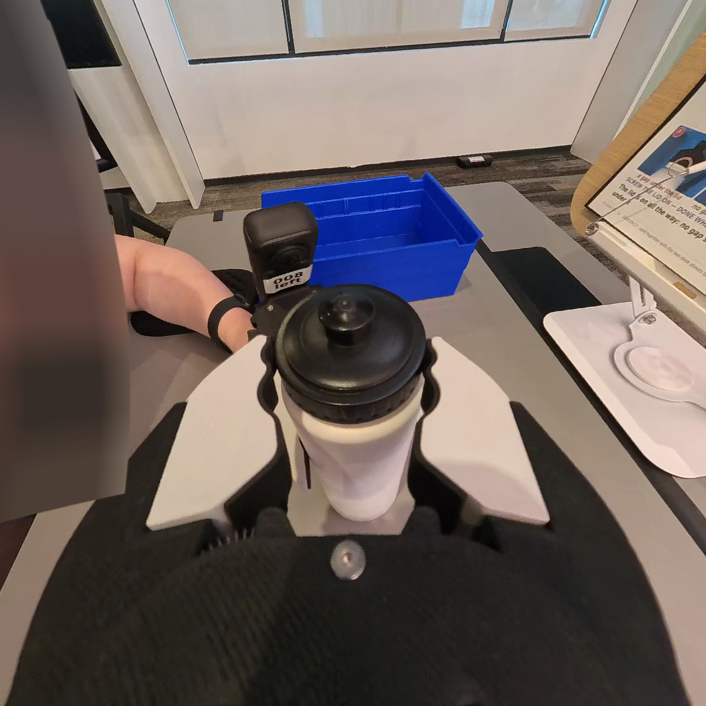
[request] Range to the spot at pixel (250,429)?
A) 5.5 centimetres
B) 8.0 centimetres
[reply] B
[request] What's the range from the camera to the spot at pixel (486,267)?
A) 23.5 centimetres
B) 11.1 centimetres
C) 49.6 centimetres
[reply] C
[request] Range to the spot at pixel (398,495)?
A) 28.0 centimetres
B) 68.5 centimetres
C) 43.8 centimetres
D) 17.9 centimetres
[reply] A
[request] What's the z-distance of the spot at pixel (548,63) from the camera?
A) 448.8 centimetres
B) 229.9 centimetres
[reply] B
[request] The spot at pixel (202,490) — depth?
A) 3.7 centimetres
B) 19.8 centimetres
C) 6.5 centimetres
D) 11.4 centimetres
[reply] C
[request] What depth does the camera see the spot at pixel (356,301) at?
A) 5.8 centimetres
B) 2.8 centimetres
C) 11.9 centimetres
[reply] C
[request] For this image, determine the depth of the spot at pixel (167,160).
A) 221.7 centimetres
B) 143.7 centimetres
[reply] A
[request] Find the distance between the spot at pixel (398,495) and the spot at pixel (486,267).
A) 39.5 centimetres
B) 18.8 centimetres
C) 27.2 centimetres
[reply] A
